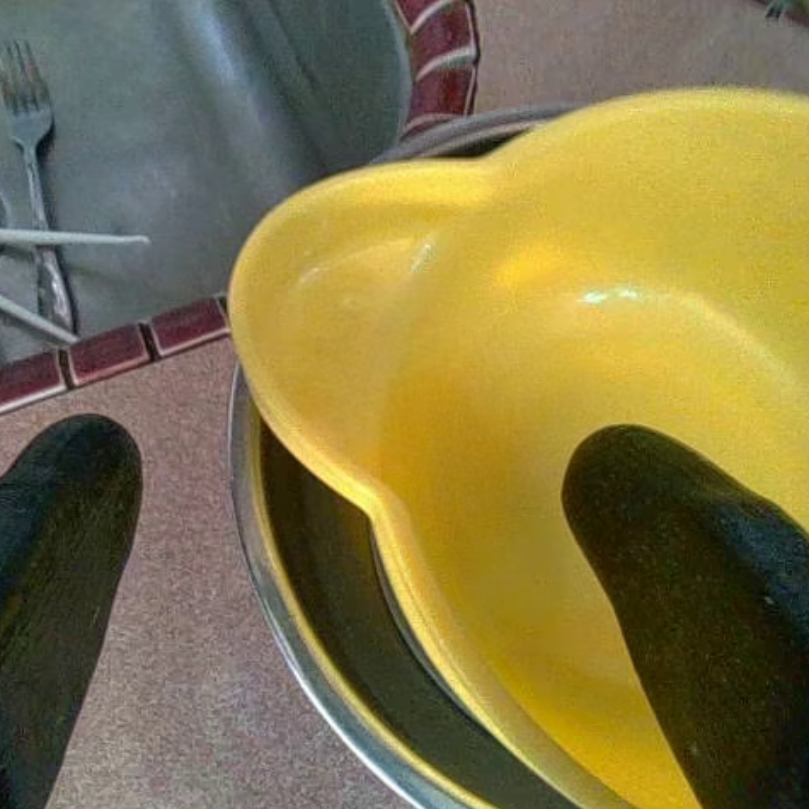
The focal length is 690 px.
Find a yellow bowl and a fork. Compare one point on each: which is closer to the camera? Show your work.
Yellow bowl: at (447, 319), depth ≈ 13.1 cm
Fork: at (26, 97), depth ≈ 36.7 cm
Comparison: 13.1 < 36.7
Closer to the camera: yellow bowl
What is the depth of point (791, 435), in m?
0.132
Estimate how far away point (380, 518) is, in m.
0.090
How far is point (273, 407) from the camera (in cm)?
9.6
